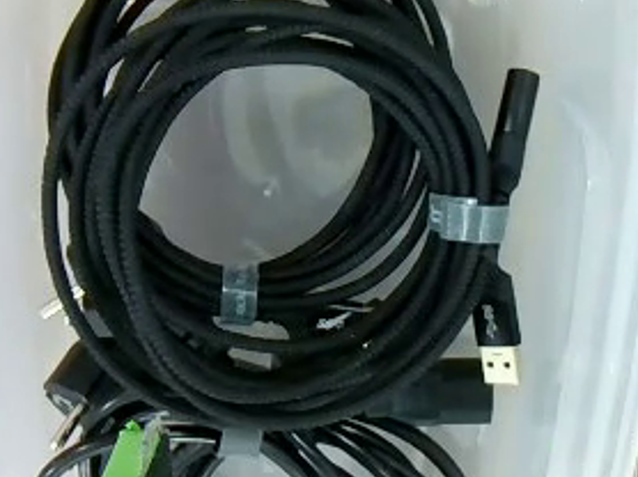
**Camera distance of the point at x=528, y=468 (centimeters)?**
32.2 cm

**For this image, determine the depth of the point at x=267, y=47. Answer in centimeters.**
20.6 cm

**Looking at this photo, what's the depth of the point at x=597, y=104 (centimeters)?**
18.9 cm

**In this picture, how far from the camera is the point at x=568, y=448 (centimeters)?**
20.6 cm

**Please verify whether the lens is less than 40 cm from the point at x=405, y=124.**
Yep

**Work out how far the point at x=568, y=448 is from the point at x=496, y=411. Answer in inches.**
4.2 in

